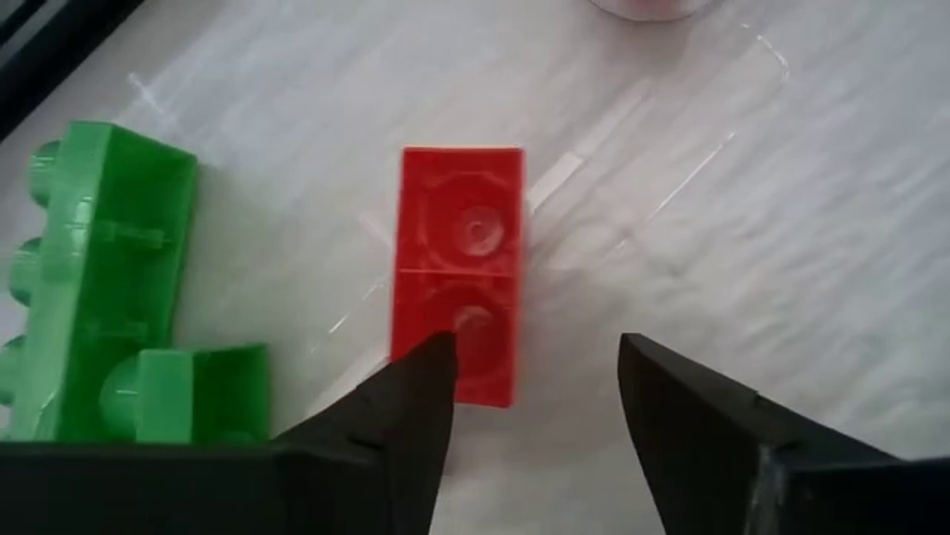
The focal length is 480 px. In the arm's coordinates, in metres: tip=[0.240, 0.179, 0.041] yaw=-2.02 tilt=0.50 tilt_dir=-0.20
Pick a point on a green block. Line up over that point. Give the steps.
Green block: at (103, 283)
Where the gripper would land: (529, 351)
Offset right in the image ≈ -0.129 m
Offset up in the image ≈ 0.020 m
Image right, in the arm's axes = (cos(yaw), sin(yaw)) = (cos(-2.02), sin(-2.02)) = (-0.434, -0.901)
Image up, in the arm's axes = (-sin(yaw), cos(yaw)) = (0.901, -0.434)
Move = offset right * image right + offset up * image up = -0.129 * (-0.434, -0.901) + 0.020 * (0.901, -0.434) = (0.074, 0.108) m
Goal = tip + move = (0.240, 0.179) + (0.074, 0.108) = (0.314, 0.287) m
Length of the move = sqrt(0.074^2 + 0.108^2) = 0.131 m
Lined up before moving (within 0.02 m)? 0.131 >= 0.02, so no
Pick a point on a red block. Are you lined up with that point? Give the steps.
Red block: at (462, 275)
Where the gripper would land: (529, 351)
Offset right in the image ≈ -0.013 m
Offset up in the image ≈ 0.018 m
Image right, in the arm's axes = (cos(yaw), sin(yaw)) = (cos(-2.02), sin(-2.02)) = (-0.434, -0.901)
Image up, in the arm's axes = (-sin(yaw), cos(yaw)) = (0.901, -0.434)
Move = offset right * image right + offset up * image up = -0.013 * (-0.434, -0.901) + 0.018 * (0.901, -0.434) = (0.022, 0.004) m
Goal = tip + move = (0.240, 0.179) + (0.022, 0.004) = (0.262, 0.183) m
Length of the move = sqrt(0.022^2 + 0.004^2) = 0.022 m
Lined up (within 0.02 m)? 0.022 >= 0.02, so no
